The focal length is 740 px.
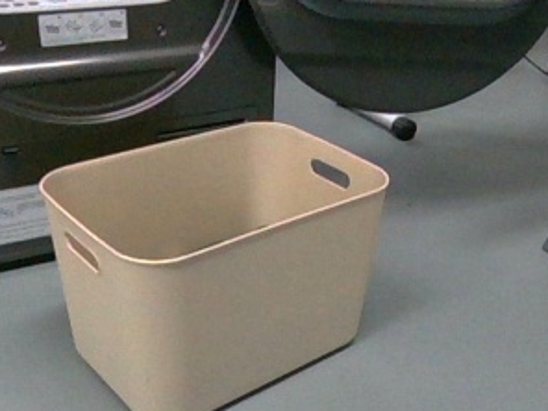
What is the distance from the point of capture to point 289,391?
91.8cm

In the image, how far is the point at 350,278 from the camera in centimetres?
93.7

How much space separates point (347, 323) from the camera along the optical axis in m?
0.972

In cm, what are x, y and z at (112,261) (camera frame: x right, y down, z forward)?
(-16.8, 6.0, 77.0)

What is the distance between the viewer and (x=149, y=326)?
782 millimetres

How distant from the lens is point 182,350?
0.803 metres

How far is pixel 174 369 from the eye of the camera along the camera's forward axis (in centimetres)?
81.3

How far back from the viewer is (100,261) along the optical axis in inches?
31.16

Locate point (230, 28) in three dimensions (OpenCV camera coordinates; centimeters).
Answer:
(-6.4, -26.0, 115.3)

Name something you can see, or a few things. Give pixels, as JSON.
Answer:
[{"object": "beige hamper", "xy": [217, 261]}]

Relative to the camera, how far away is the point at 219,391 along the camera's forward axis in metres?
0.863
